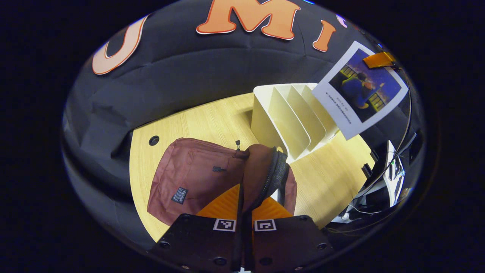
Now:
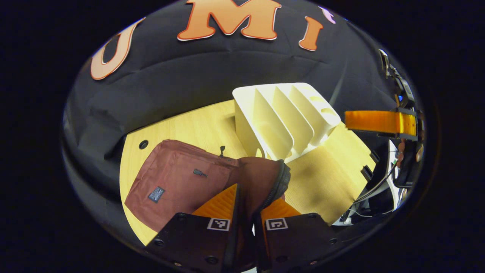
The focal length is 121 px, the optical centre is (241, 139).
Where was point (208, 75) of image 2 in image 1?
[224, 70]
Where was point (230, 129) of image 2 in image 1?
[244, 123]
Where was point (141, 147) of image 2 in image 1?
[151, 143]
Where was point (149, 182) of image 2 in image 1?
[169, 184]
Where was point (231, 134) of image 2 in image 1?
[245, 128]
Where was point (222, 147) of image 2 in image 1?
[238, 141]
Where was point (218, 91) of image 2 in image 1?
[232, 86]
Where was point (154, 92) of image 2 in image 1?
[166, 86]
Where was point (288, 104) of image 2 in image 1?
[303, 105]
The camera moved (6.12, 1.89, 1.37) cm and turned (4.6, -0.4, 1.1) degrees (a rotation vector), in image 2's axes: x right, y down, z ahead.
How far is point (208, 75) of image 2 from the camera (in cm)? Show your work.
In image 1: (224, 70)
Lens distortion: too large to triangulate
Estimated depth ~ 40.0 cm
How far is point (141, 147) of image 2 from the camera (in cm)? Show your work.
In image 1: (151, 143)
Lens distortion: too large to triangulate
Estimated depth ~ 39.4 cm
